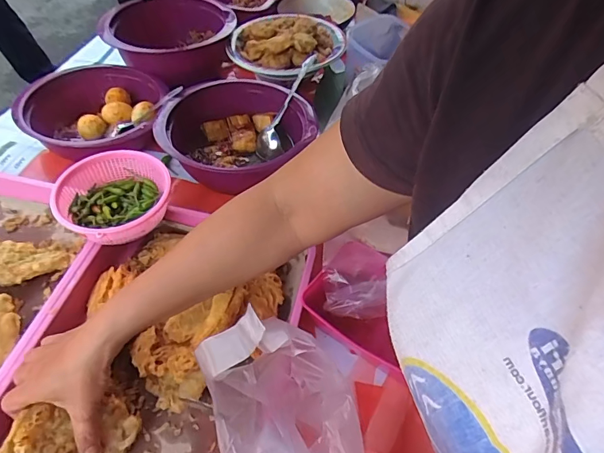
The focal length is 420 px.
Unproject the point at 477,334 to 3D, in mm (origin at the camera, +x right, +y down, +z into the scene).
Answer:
(97, 60, 230)

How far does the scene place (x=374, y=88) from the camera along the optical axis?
0.273 meters

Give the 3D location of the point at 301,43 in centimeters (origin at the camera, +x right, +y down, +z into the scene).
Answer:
(0.0, -30.9, 70.7)

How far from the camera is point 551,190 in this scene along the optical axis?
183 millimetres

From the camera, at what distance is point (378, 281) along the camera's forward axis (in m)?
0.508

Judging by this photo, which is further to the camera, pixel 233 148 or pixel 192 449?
pixel 233 148

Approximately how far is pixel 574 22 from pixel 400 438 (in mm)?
407

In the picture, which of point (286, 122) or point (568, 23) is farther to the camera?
point (286, 122)

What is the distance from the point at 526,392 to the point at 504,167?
4.43 inches

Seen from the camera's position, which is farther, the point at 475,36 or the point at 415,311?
the point at 415,311

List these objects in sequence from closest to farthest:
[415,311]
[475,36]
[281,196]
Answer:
[475,36] → [415,311] → [281,196]

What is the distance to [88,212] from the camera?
0.524m

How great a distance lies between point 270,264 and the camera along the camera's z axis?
38.7cm

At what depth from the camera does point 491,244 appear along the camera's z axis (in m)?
0.215

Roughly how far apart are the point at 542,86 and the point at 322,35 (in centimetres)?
64.9

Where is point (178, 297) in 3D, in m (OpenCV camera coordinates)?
(-0.108, 0.062, 0.363)

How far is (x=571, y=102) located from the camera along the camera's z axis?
173mm

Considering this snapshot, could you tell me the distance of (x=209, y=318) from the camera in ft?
1.412

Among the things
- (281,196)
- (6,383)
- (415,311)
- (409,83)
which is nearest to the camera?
(409,83)

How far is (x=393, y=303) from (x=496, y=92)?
6.28 inches

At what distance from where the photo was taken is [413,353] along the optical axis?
0.911 ft

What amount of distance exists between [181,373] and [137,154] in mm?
299

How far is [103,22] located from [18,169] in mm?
328
